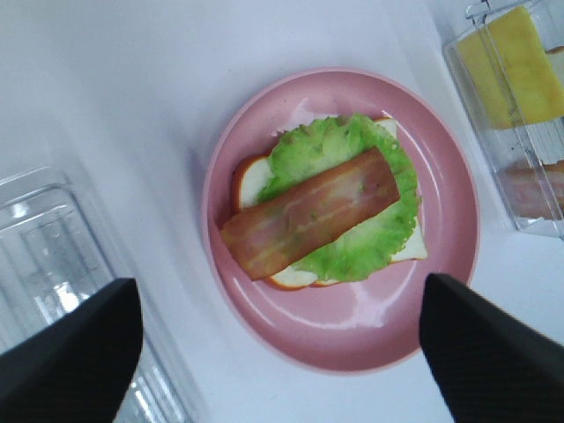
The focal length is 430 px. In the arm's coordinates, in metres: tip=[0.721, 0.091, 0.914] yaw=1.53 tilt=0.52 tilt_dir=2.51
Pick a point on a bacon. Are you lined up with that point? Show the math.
Bacon: at (278, 231)
Going straight down, the gripper lands at: (192, 254)
Offset right in the image ≈ 0.049 m
Offset up in the image ≈ 0.017 m
Image right, in the arm's axes = (cos(yaw), sin(yaw)) = (cos(1.53), sin(1.53)) = (0.041, 0.999)
Image up, in the arm's axes = (-sin(yaw), cos(yaw)) = (-0.999, 0.041)
Move = offset right × image right + offset up × image up = 0.049 × (0.041, 0.999) + 0.017 × (-0.999, 0.041) = (-0.015, 0.050) m
Goal = tip + move = (0.721, 0.091) + (-0.015, 0.050) = (0.706, 0.141) m
Length of the move = √((-0.015)² + 0.050²) = 0.052 m
Lined up (within 0.02 m)? 0.052 ≥ 0.02, so no
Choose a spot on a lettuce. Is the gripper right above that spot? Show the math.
Lettuce: at (312, 149)
Going straight down, the gripper lands at: (192, 254)
Offset right in the image ≈ 0.074 m
Offset up in the image ≈ 0.072 m
Image right, in the arm's axes = (cos(yaw), sin(yaw)) = (cos(1.53), sin(1.53)) = (0.041, 0.999)
Image up, in the arm's axes = (-sin(yaw), cos(yaw)) = (-0.999, 0.041)
Move = offset right × image right + offset up × image up = 0.074 × (0.041, 0.999) + 0.072 × (-0.999, 0.041) = (-0.069, 0.077) m
Goal = tip + move = (0.721, 0.091) + (-0.069, 0.077) = (0.652, 0.168) m
Length of the move = √((-0.069)² + 0.077²) = 0.103 m
Lined up (within 0.02 m)? 0.103 ≥ 0.02, so no
